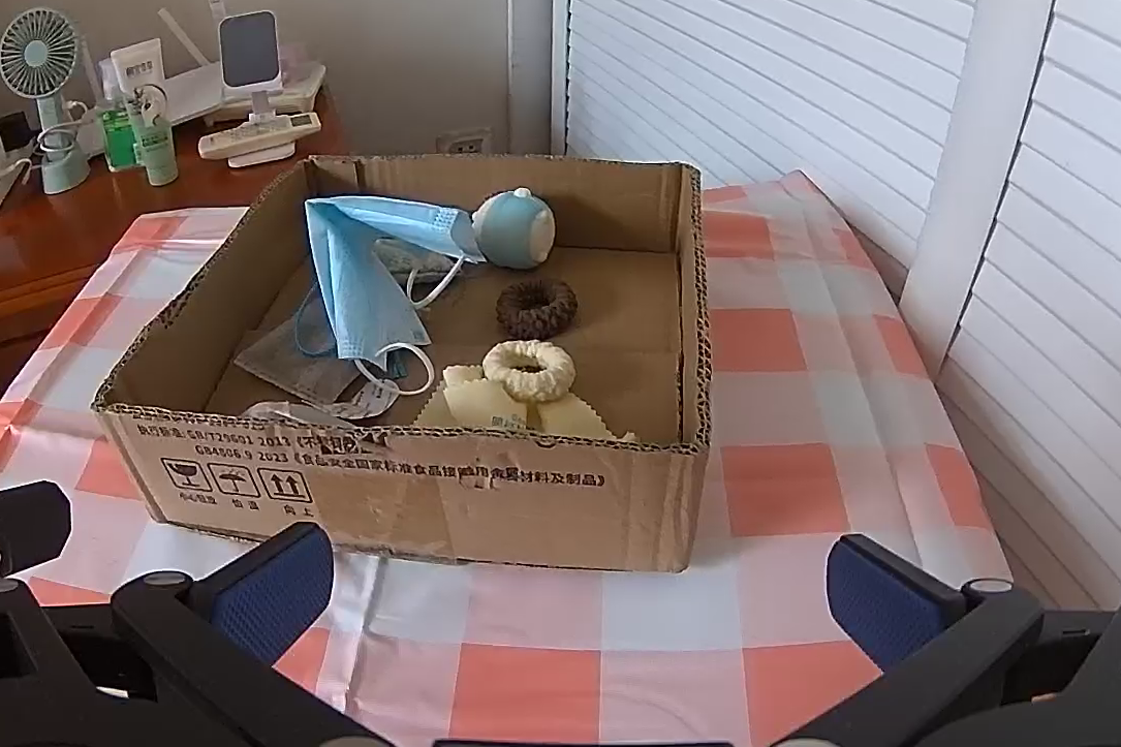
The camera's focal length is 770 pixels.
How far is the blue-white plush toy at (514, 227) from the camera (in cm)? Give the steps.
Actual size ≈ 4.8 cm
Edge pixels: (506, 191), (525, 269)
Size in pixels = √((525 - 506)² + (269 - 191)²) = 80 px
Distance = focal length · actual size / size in pixels = 770 · 4.8 / 80 = 46.2 cm
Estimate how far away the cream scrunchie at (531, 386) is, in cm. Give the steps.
Actual size ≈ 4.3 cm
Edge pixels: (483, 371), (574, 371)
Size in pixels = 574 - 483 = 91 px
Distance = focal length · actual size / size in pixels = 770 · 4.3 / 91 = 36.4 cm
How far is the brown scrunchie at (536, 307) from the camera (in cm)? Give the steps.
Actual size ≈ 4.3 cm
Edge pixels: (496, 308), (577, 308)
Size in pixels = 577 - 496 = 81 px
Distance = focal length · actual size / size in pixels = 770 · 4.3 / 81 = 40.9 cm
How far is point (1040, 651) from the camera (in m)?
0.07
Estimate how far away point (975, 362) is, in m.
0.43
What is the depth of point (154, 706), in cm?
5.7
